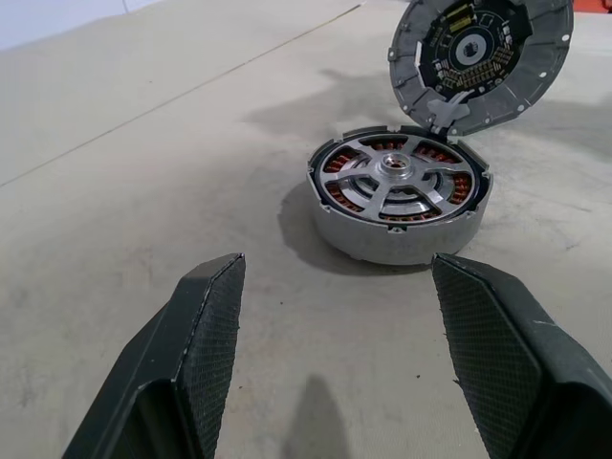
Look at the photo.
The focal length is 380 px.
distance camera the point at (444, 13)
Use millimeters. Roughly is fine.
198 mm.
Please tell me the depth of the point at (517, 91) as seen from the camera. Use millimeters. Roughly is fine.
190 mm.
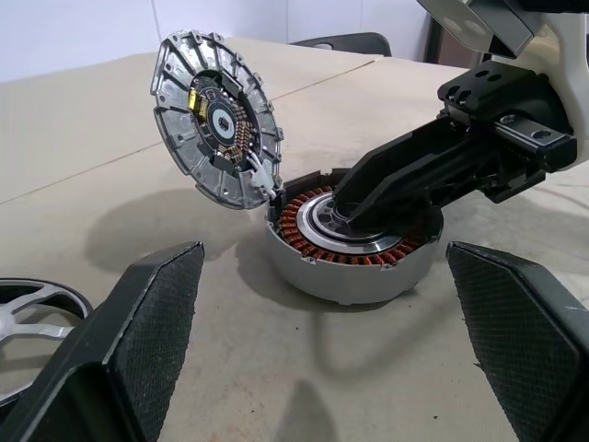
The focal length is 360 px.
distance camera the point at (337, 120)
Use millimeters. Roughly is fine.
382 mm.
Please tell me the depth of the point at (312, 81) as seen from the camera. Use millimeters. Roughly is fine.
505 mm.
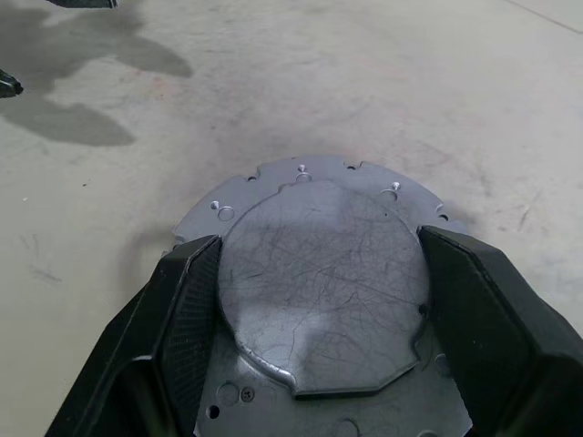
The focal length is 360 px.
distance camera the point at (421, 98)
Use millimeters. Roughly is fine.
188 mm.
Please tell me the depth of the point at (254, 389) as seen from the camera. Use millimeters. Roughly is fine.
80 mm.
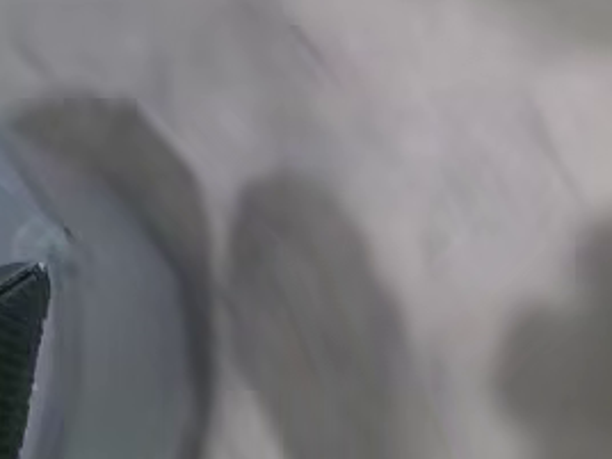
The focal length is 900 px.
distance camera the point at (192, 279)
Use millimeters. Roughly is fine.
149 mm.
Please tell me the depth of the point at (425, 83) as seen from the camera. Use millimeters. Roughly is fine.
138 mm.
